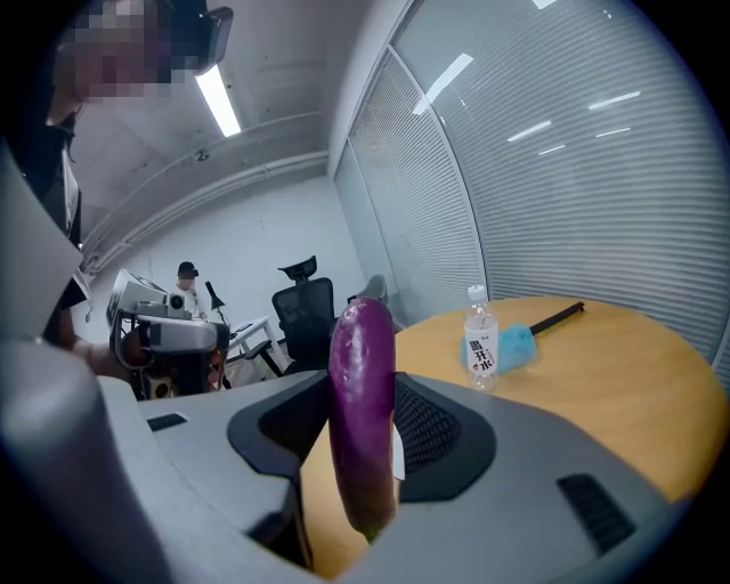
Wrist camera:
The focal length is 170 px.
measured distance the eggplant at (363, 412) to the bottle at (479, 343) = 28 centimetres
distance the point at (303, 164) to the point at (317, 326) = 252 centimetres
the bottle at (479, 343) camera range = 28 centimetres
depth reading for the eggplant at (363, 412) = 9 centimetres
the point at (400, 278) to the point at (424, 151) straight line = 120 centimetres
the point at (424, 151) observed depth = 84 centimetres
